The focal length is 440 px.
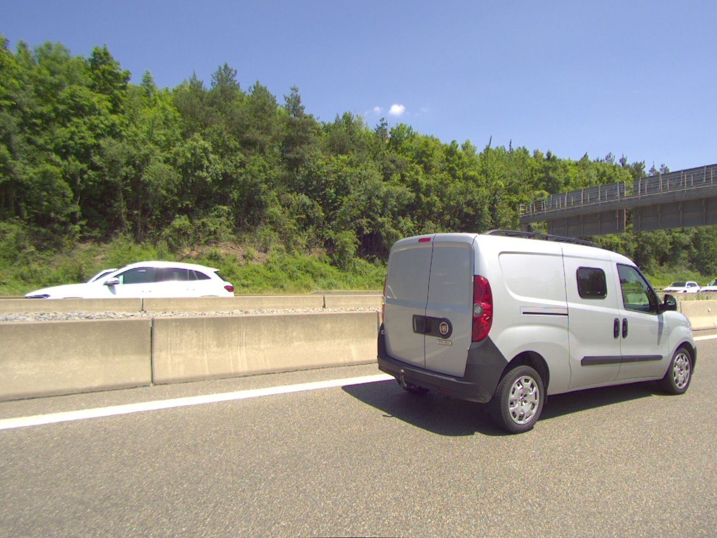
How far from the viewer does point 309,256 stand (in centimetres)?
3631

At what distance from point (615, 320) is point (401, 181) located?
1644 inches

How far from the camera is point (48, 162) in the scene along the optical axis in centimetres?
2724

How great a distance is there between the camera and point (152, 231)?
34.6 m

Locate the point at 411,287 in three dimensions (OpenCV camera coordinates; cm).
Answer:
(48, 16, 401)

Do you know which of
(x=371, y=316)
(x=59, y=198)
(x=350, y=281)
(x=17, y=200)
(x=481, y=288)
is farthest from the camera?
(x=17, y=200)

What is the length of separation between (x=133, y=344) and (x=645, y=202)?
38421mm

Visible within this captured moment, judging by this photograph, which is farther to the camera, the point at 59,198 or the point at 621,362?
the point at 59,198

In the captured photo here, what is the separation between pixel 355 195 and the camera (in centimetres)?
3961

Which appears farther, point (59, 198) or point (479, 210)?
point (479, 210)

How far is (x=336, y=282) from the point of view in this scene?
34744mm

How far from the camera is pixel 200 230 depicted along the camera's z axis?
35.2 m

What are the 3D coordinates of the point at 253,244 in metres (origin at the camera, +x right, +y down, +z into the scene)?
(-8.83, -2.02, 37.25)

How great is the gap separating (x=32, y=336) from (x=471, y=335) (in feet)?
16.2

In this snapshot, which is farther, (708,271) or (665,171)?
(708,271)

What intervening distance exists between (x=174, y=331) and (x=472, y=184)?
48.1m

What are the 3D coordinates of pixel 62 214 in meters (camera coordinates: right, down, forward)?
(-20.05, -3.56, 29.96)

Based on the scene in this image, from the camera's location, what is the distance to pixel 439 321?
12.6 ft

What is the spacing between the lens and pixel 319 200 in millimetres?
42265

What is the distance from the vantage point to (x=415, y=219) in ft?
147

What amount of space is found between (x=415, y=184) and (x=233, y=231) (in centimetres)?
1888

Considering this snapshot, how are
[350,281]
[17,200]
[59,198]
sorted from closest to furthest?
[350,281]
[59,198]
[17,200]

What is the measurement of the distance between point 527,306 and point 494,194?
4836 centimetres
